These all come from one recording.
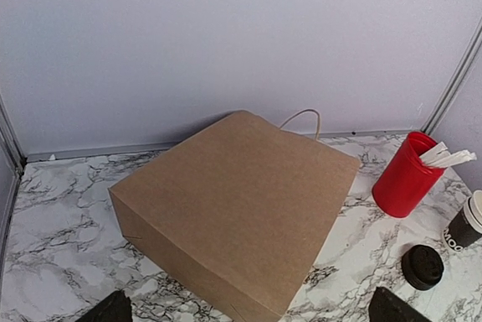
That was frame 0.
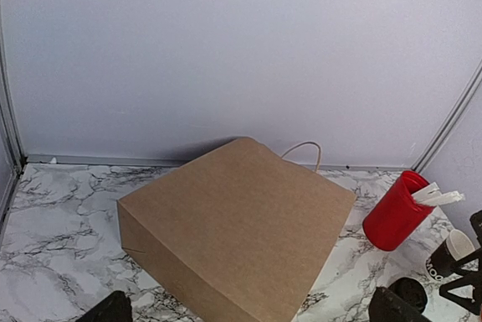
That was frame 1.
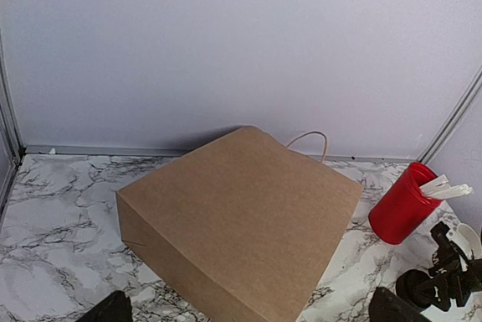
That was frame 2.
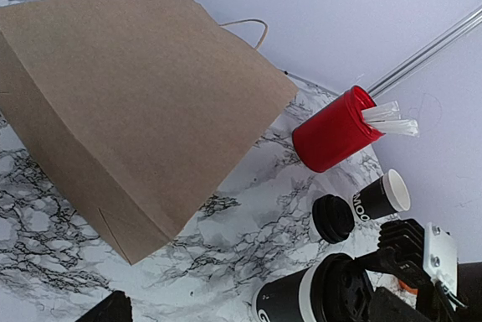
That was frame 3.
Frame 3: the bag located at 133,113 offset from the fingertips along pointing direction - 6 inches
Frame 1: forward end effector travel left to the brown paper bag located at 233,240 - 9 inches
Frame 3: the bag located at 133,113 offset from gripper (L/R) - left 4 inches
